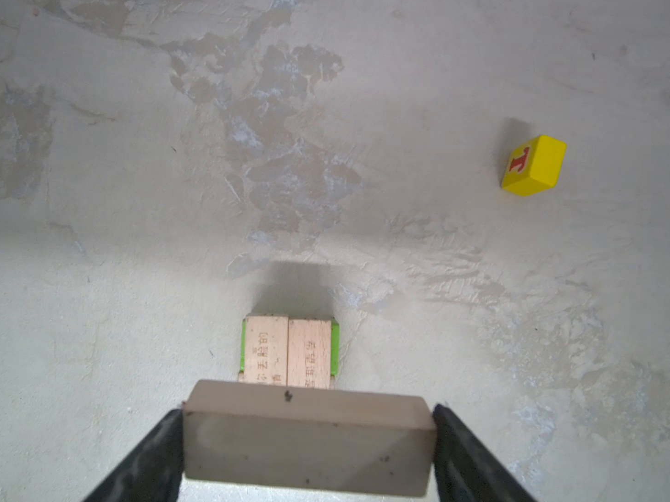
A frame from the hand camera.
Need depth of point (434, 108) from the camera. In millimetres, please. The depth is 242 millimetres.
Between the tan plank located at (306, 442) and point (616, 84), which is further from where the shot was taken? The farther one is point (616, 84).
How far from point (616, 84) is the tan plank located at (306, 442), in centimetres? roughly 32.9 centimetres
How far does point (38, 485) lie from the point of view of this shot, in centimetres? Its depth is about 19.2 centimetres.
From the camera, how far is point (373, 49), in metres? Its depth is about 0.239 metres.
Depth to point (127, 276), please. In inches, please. Maybe 8.2 inches.
